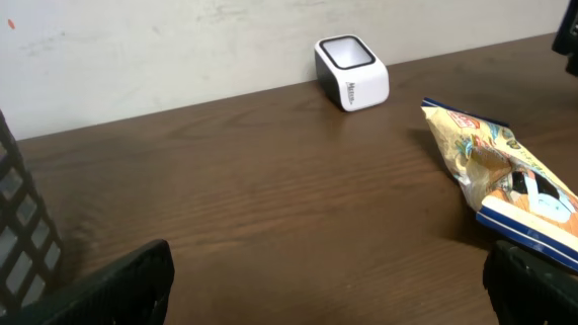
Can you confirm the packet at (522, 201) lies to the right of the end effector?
Yes

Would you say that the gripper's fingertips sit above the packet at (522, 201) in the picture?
No

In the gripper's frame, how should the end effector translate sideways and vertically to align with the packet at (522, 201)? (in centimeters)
right 16.0, then down 8.7

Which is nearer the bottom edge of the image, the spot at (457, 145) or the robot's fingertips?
The robot's fingertips

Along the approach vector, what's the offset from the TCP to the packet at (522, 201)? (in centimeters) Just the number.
14.7

